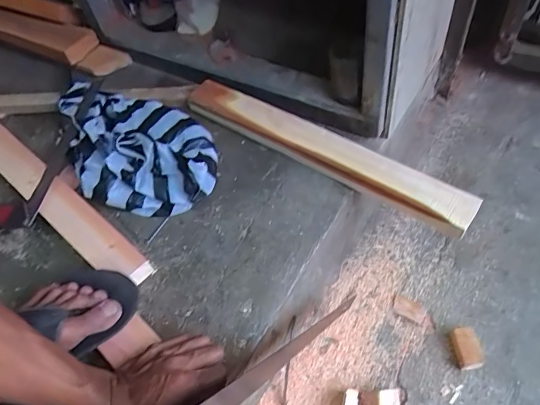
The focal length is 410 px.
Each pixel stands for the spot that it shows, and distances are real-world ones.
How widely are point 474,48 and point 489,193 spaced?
0.337m

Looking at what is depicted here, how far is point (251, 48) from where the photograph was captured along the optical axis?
79.6 centimetres

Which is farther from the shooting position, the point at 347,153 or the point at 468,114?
the point at 468,114

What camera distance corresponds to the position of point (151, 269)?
57.0cm

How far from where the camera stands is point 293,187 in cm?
63.1

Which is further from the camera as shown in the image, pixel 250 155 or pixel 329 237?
pixel 250 155

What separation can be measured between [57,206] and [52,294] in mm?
169

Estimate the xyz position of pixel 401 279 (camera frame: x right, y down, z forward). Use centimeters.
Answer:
(21.7, 12.8, 65.6)

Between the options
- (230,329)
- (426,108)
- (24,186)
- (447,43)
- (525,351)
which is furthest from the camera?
(426,108)

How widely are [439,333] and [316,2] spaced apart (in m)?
0.537

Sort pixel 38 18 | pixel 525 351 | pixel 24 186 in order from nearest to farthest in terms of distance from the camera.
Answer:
1. pixel 525 351
2. pixel 24 186
3. pixel 38 18

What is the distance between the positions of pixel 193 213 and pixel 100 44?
1.534 feet

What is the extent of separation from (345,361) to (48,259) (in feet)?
1.511

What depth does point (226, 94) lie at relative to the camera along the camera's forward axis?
0.733 meters

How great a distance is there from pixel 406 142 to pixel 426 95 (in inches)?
3.89

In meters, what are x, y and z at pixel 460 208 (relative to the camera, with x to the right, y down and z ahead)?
(0.250, 0.009, 0.530)

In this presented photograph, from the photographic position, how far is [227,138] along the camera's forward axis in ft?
2.341

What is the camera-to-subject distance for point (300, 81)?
71.9 cm

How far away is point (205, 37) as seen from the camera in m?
0.813

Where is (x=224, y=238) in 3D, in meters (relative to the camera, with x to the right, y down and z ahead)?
(-0.064, 0.054, 0.590)

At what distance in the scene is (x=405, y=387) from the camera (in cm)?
55.6

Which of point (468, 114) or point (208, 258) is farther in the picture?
point (468, 114)

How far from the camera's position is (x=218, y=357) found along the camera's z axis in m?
0.432
